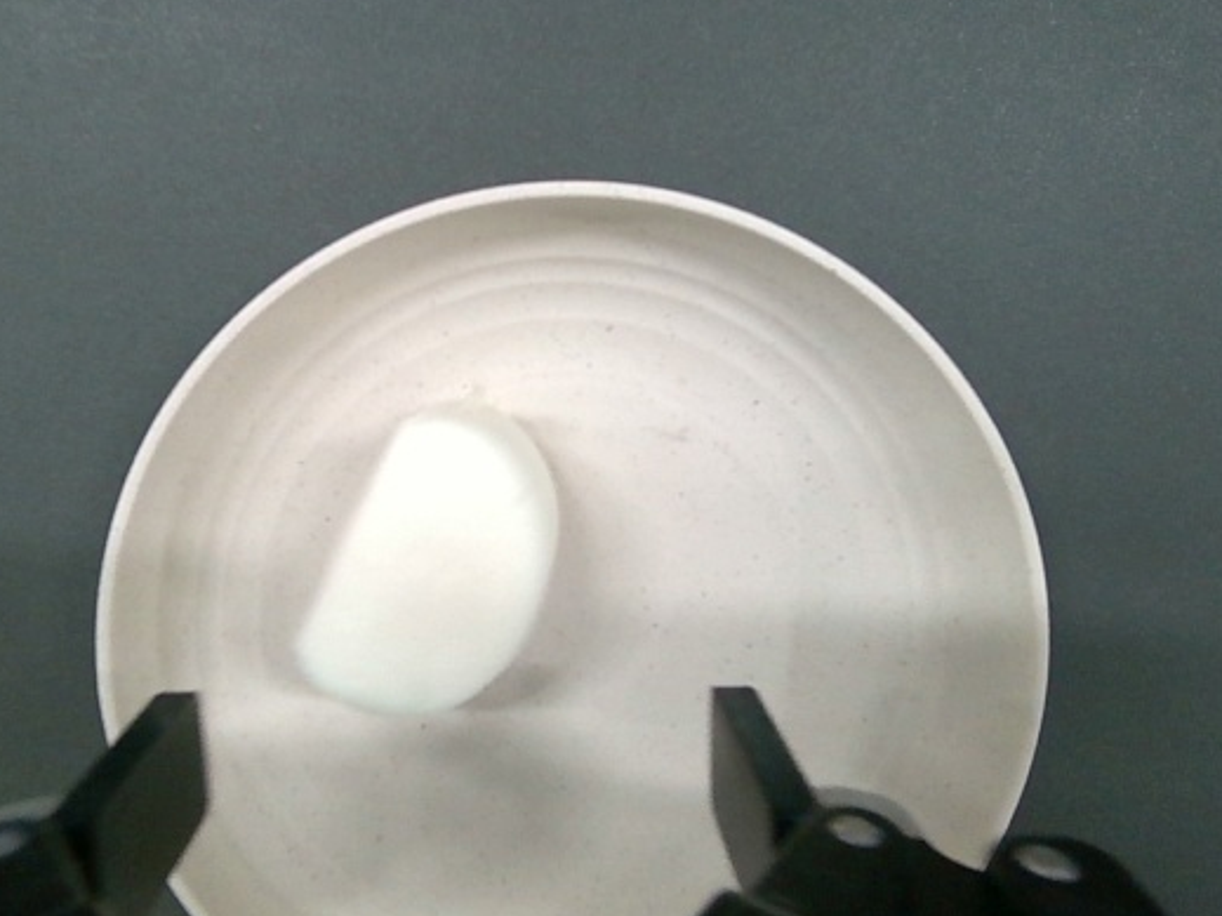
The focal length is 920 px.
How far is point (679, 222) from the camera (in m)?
0.186
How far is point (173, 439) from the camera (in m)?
0.188
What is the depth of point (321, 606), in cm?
20.2
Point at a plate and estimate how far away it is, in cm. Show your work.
Location: (797, 509)
Endpoints: (104, 572), (1041, 572)
Apparent size = 1041 - 104 = 937 px
Physical size ~ 19.2 cm
Depth = focal length * physical size / apparent size = 920 * 19.2 / 937 = 18.9 cm
